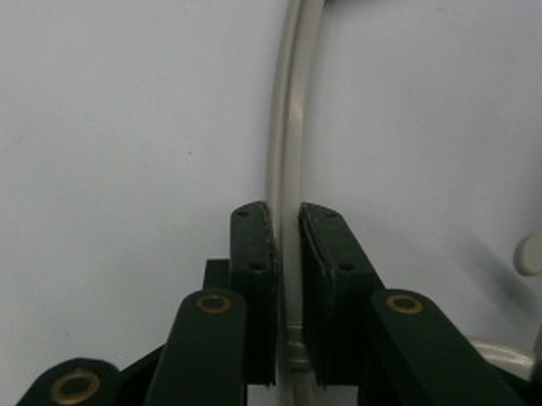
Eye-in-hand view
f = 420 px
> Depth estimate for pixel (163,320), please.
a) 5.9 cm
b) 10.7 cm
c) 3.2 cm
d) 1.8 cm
b
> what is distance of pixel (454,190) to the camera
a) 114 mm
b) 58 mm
a
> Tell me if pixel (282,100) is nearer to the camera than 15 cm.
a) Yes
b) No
a
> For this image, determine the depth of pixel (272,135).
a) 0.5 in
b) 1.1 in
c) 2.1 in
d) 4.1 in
d
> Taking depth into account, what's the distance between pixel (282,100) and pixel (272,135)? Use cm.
0.9 cm
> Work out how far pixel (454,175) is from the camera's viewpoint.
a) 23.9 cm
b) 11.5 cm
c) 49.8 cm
b
